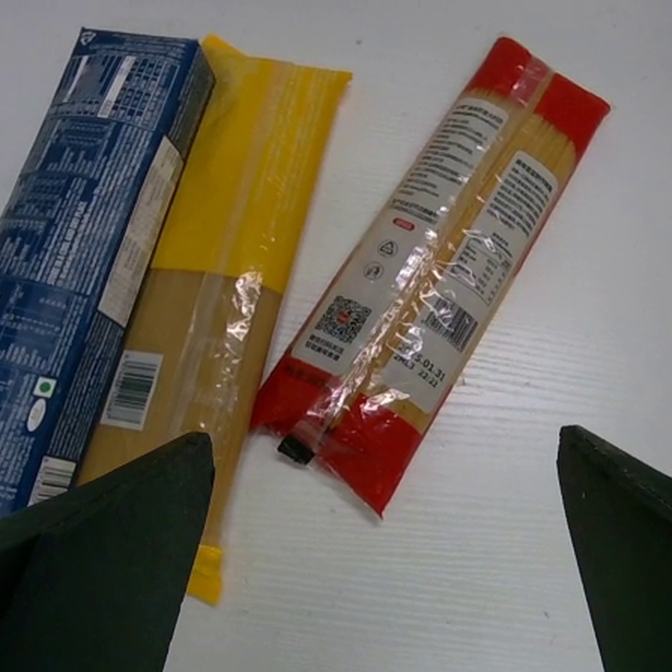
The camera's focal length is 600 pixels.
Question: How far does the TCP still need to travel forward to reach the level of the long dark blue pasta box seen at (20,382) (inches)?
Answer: 3.1 inches.

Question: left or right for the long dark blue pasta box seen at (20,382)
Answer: Left.

